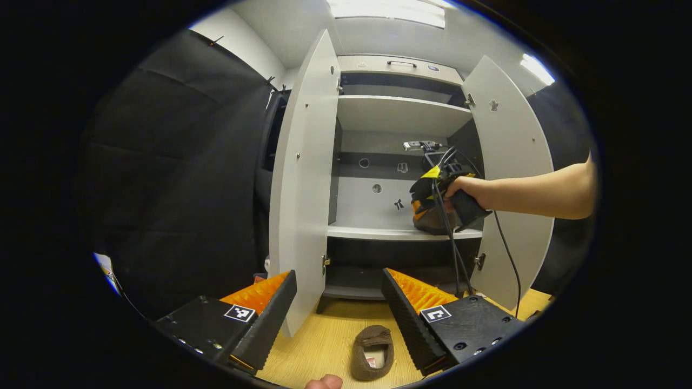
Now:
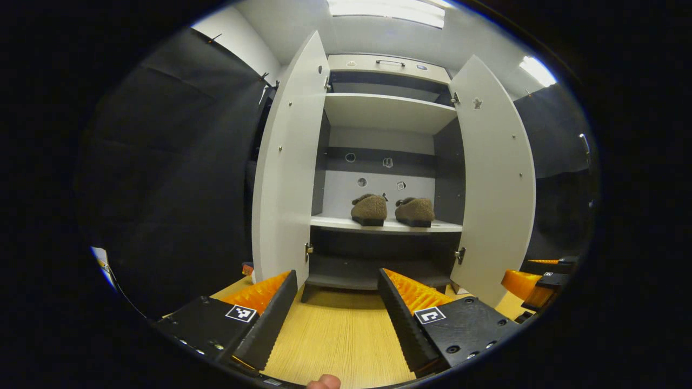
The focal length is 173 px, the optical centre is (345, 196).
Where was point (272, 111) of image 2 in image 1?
[288, 113]
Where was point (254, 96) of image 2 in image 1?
[261, 101]
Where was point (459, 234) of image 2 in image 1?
[479, 240]
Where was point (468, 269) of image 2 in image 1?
[488, 275]
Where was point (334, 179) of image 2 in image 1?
[348, 186]
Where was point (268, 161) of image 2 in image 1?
[286, 169]
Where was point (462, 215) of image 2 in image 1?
[482, 220]
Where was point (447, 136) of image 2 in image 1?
[462, 139]
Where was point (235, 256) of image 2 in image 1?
[247, 267]
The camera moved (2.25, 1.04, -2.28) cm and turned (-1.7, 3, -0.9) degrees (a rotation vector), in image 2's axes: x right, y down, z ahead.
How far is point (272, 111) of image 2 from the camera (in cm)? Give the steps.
Same point in image 1: (288, 113)
Lens distortion: too large to triangulate
Depth ≈ 19.5 cm
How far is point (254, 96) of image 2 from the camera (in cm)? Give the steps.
Same point in image 1: (261, 101)
Lens distortion: too large to triangulate
Depth ≈ 80.2 cm
